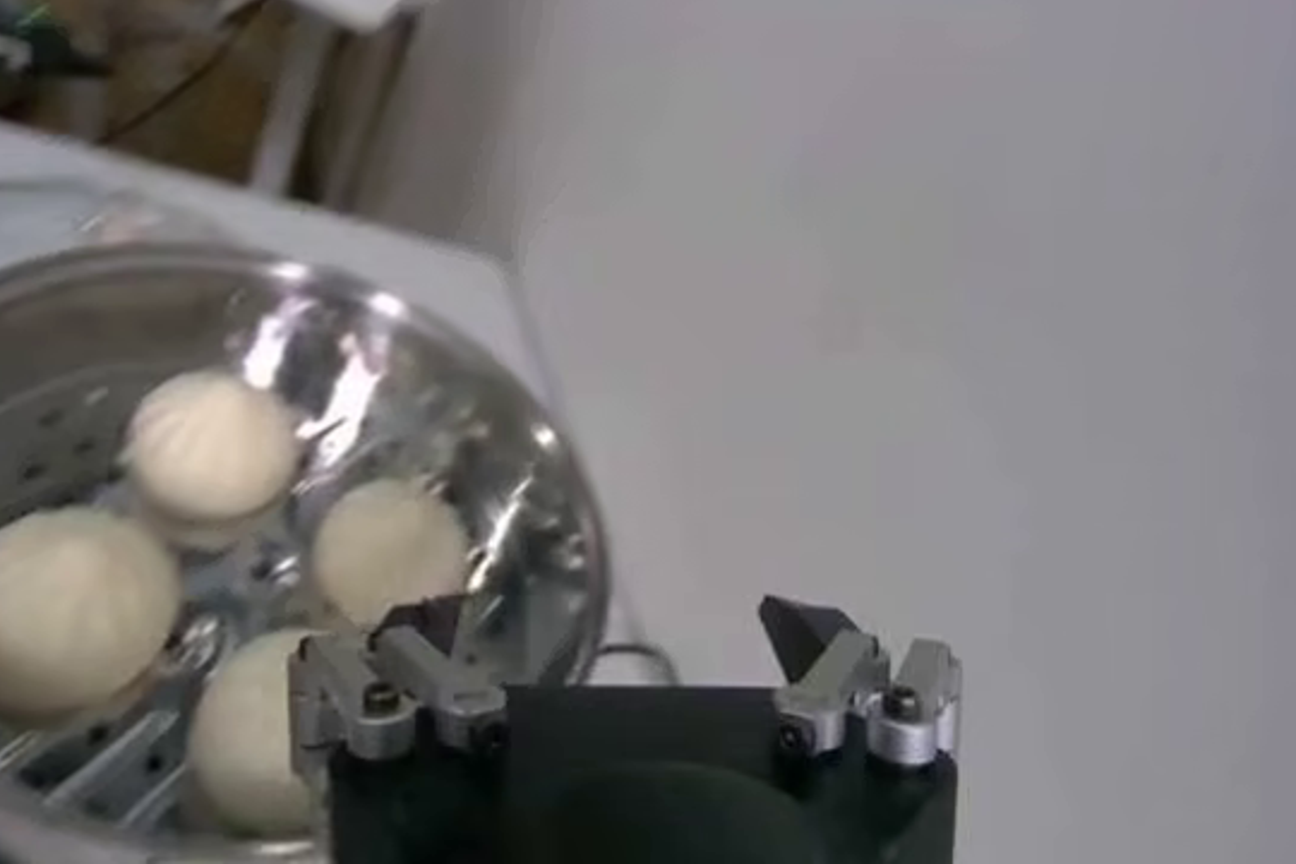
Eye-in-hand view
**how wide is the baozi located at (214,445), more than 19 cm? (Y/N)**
N.

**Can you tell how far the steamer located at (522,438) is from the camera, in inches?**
Roughly 16.9 in.

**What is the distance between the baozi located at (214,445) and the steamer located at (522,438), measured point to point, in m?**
Roughly 0.152 m.

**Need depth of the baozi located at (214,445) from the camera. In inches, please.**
Roughly 14.4 in.

